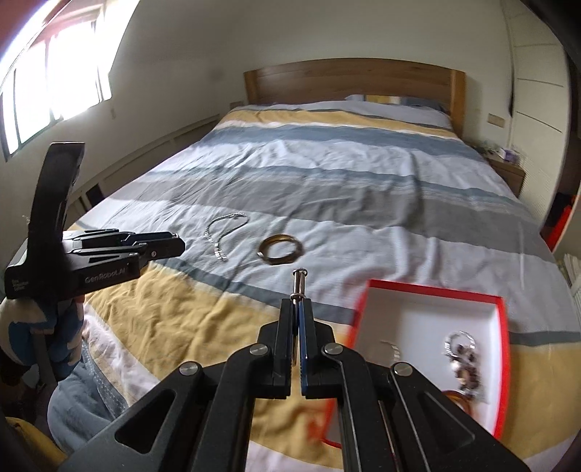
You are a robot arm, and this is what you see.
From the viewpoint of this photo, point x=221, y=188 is 61.3 cm away.
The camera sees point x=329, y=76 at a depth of 136.7 cm.
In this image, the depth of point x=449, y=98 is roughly 108.4 cm.
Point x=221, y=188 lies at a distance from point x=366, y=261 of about 46.9 cm.
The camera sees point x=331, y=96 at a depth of 147.1 cm.
